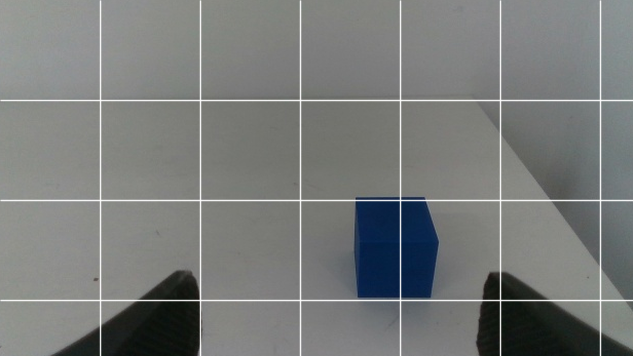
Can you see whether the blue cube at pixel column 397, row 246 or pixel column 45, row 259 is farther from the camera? pixel column 45, row 259
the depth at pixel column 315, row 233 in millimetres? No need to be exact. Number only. 384
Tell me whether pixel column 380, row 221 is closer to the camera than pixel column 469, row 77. yes
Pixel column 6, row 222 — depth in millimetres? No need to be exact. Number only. 401
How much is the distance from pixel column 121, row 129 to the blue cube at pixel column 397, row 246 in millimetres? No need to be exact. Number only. 403
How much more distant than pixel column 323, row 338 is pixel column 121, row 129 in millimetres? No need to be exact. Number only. 267
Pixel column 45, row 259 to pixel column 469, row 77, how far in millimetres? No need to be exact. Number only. 532
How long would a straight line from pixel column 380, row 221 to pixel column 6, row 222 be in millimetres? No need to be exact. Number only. 325
